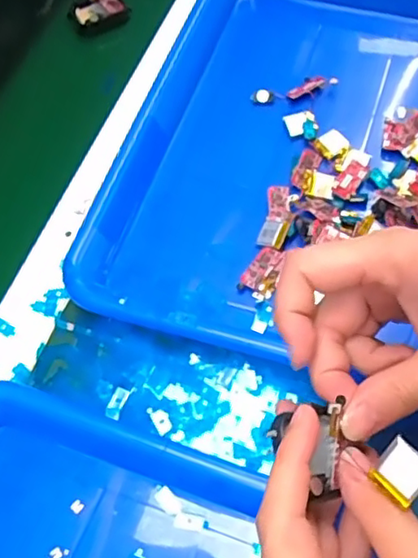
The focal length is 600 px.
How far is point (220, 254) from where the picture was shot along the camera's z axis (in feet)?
1.304

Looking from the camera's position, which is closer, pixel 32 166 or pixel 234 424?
pixel 234 424

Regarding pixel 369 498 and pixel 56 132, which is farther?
pixel 56 132

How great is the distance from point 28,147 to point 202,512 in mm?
457

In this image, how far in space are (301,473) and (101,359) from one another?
19.3 centimetres

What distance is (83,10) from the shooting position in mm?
522

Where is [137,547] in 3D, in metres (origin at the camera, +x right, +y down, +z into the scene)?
(-0.037, 0.143, 0.320)

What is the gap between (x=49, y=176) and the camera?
0.670m

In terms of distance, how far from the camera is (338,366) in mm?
257

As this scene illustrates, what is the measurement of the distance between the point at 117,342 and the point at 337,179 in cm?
18.1

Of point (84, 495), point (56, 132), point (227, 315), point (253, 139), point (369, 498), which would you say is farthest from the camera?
point (56, 132)

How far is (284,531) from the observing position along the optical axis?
7.92 inches

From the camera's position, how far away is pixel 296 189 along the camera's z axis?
40.4cm

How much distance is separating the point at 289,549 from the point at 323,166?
0.915 ft

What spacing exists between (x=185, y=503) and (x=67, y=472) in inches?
2.72

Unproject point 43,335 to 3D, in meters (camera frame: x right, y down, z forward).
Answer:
(-0.102, 0.036, 0.389)

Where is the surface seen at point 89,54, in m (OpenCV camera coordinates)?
(-0.102, -0.196, 0.545)

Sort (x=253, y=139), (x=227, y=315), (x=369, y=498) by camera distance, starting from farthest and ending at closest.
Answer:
1. (x=253, y=139)
2. (x=227, y=315)
3. (x=369, y=498)

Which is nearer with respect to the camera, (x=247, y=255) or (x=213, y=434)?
(x=213, y=434)

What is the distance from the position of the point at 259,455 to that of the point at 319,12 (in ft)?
1.184

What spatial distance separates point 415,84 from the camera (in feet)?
1.437

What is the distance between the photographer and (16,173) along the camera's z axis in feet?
2.204

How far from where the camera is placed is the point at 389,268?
0.754 feet
